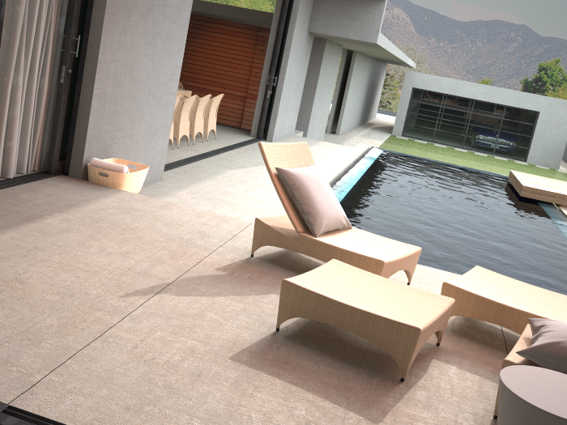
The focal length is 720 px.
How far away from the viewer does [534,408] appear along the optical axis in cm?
271

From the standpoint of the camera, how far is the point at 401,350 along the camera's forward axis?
361 centimetres

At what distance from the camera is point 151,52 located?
7.38 meters

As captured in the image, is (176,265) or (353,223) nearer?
(176,265)

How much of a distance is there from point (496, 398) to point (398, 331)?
530mm

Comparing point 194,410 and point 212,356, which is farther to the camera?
point 212,356

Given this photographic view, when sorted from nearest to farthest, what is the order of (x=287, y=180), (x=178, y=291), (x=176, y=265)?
(x=178, y=291) < (x=176, y=265) < (x=287, y=180)

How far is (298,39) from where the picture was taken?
14.6 metres

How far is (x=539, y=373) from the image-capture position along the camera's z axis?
119 inches

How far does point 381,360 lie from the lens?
151 inches

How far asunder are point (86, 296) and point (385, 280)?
1735 mm

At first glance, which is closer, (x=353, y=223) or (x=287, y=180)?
(x=287, y=180)

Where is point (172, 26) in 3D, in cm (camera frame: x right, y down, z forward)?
(-123, -206, 778)

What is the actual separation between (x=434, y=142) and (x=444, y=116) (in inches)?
45.4

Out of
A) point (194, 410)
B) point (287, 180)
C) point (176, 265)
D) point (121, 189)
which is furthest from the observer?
point (121, 189)

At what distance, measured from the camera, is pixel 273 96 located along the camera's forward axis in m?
14.4

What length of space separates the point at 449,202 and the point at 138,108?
5.86m

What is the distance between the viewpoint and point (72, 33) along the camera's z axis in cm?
611

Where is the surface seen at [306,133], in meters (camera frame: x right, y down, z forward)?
(0.59, -2.06, 18.55)

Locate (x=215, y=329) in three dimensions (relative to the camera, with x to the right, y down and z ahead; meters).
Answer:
(-0.36, 0.61, 3.76)

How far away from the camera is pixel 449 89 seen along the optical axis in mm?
30164

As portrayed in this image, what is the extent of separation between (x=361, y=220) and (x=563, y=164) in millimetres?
26658

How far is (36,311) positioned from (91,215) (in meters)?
1.95
